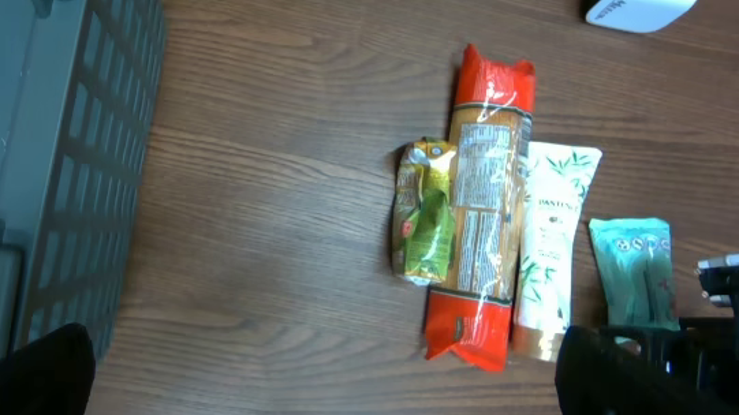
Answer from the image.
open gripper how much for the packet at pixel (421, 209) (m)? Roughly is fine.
Around 0.05 m across.
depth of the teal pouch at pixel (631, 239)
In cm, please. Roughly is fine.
Maybe 44 cm.
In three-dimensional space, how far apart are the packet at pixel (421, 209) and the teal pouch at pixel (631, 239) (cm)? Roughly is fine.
23 cm
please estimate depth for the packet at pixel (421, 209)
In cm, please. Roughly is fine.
It's roughly 40 cm from the lens.
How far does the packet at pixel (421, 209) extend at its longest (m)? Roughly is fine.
My estimate is 0.13 m.
